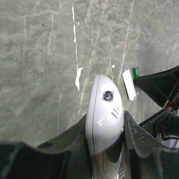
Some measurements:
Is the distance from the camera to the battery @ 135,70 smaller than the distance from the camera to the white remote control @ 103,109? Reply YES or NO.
NO

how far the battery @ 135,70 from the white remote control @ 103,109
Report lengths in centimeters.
approx 27.3 centimeters

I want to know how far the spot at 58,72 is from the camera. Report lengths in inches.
The camera is 8.7 inches from the spot at 58,72.

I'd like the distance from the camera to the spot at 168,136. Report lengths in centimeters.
Its depth is about 49.1 centimeters.

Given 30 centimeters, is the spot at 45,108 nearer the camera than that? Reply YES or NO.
YES

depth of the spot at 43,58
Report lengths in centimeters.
Maybe 20.5 centimeters.

